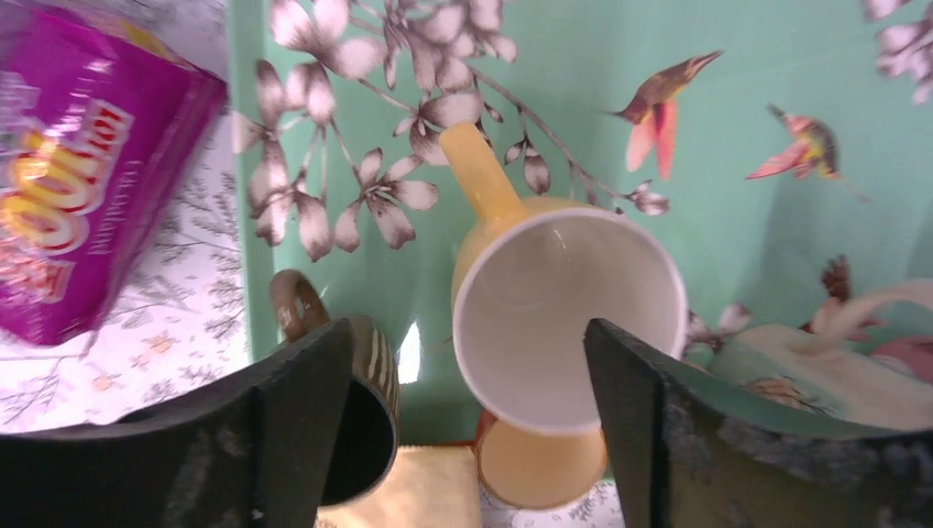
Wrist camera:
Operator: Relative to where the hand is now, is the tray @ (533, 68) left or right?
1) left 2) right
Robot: 2
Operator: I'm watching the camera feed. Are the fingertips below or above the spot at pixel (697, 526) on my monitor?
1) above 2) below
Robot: 1
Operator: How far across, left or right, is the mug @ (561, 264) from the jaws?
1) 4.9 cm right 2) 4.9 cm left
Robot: 1
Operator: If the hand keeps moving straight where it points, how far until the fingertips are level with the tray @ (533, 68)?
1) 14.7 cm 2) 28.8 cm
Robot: 1
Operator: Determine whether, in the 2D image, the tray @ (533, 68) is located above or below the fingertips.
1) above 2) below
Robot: 1
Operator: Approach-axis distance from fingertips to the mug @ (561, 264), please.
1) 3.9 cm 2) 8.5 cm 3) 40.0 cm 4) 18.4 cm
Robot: 2
